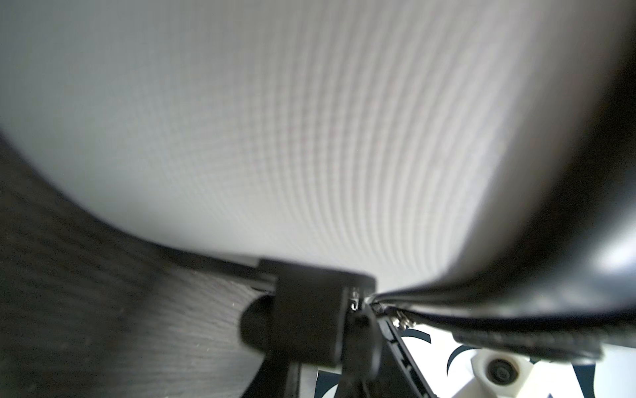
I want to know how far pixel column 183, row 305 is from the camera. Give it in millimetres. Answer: Maybe 98 millimetres.
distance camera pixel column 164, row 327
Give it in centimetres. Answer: 8.9 centimetres or so.
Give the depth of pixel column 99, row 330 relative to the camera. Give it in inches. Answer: Estimated at 2.6 inches.
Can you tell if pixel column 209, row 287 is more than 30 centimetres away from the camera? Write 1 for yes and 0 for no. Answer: 0
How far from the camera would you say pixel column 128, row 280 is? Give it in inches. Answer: Close to 2.9 inches.
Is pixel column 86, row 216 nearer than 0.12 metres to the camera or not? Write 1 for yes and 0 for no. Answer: 1
